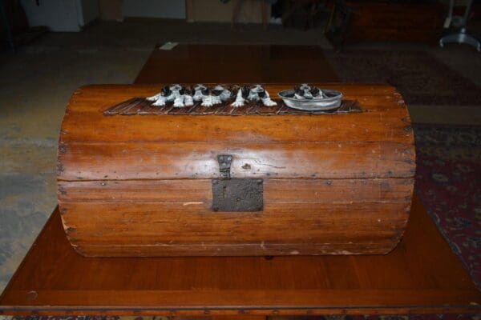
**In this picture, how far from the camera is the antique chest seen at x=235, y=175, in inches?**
56.2 inches.

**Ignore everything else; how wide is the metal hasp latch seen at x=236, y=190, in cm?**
I'd estimate 9.5 centimetres.

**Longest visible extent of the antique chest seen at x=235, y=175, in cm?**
About 78.0 centimetres.

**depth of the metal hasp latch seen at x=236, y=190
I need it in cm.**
It's 143.3 centimetres away.

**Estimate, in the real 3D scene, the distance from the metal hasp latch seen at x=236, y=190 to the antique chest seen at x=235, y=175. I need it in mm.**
It's about 34 millimetres.

